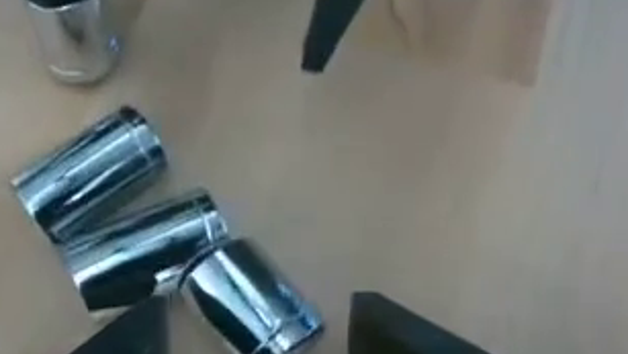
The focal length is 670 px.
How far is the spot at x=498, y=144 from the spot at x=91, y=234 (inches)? 3.3 in.
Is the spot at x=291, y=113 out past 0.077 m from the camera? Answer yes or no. Yes.
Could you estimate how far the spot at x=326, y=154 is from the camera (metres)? 0.137 m.
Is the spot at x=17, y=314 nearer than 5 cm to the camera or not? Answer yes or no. No.
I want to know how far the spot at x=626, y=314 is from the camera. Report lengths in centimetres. 12.9 cm.
